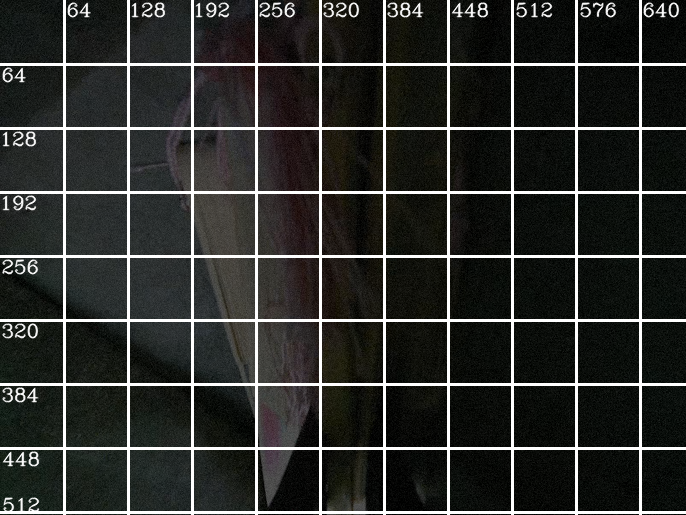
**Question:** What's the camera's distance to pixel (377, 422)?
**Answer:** approximately 8.1 centimetres

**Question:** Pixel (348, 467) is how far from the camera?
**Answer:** approximately 8.2 centimetres

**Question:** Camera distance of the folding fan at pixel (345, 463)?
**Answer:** approximately 8.2 centimetres

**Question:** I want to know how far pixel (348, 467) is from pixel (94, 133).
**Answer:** approximately 13.6 centimetres

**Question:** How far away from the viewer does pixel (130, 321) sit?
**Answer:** approximately 17.1 centimetres

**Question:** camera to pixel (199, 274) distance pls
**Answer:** approximately 13.6 centimetres

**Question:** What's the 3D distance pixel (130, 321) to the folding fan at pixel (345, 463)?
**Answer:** approximately 15.4 centimetres

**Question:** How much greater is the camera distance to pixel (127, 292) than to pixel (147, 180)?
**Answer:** approximately 4.2 centimetres

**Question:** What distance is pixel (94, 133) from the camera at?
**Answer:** approximately 10.6 centimetres

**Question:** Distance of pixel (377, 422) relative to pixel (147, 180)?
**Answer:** approximately 11.6 centimetres

